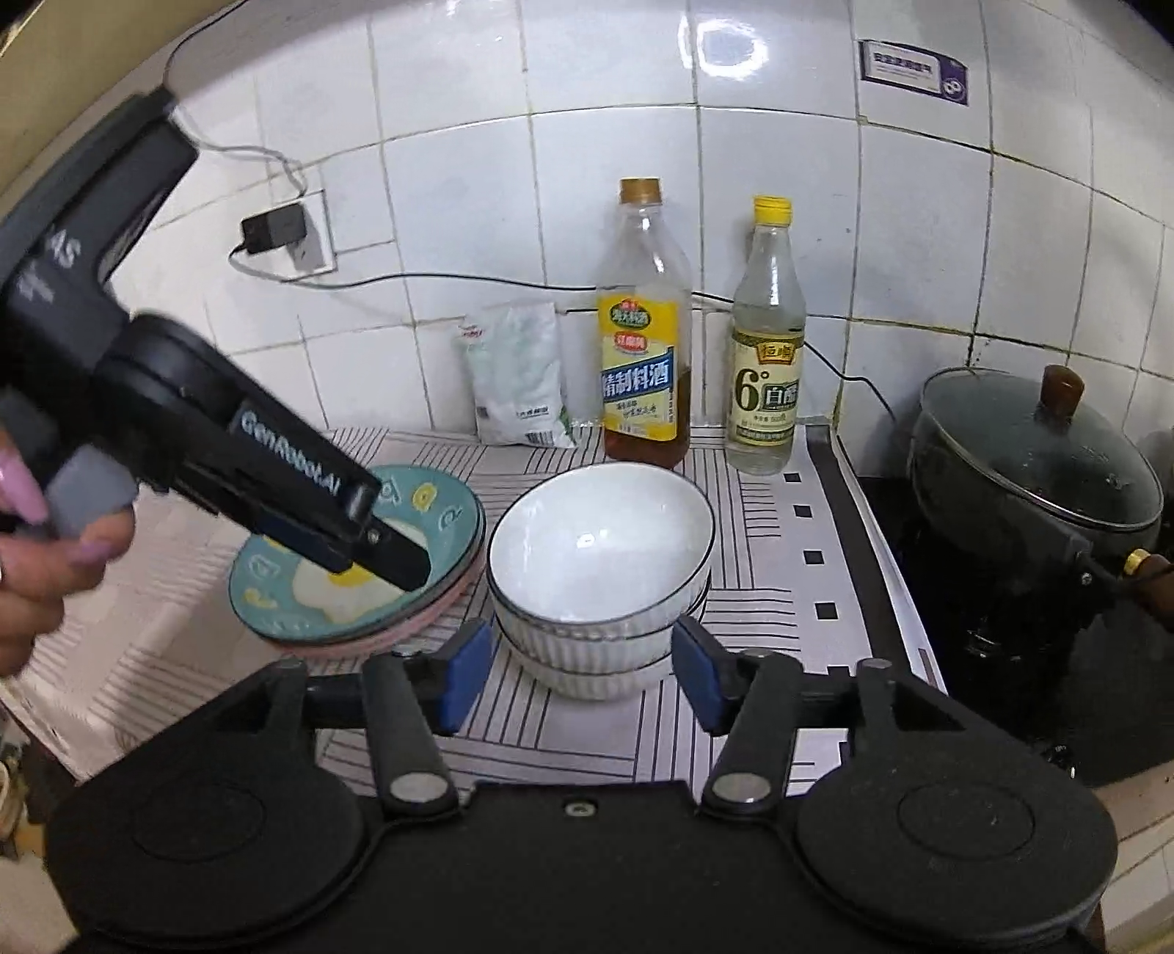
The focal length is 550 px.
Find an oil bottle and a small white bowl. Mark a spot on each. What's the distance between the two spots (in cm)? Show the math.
Oil bottle: at (646, 279), depth ≈ 41.9 cm
Small white bowl: at (605, 551), depth ≈ 32.3 cm
Gap across the image ≈ 21.4 cm
Depth gap = 41.9 - 32.3 = 9.6 cm
Distance = sqrt(gap across the image^2 + depth gap^2) = sqrt(21.4^2 + 9.6^2) = 23.5 cm
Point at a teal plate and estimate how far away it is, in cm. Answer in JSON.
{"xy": [283, 597], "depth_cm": 35.4}
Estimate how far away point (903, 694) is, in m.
0.078
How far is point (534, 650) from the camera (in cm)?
26.1
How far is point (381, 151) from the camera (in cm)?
43.5
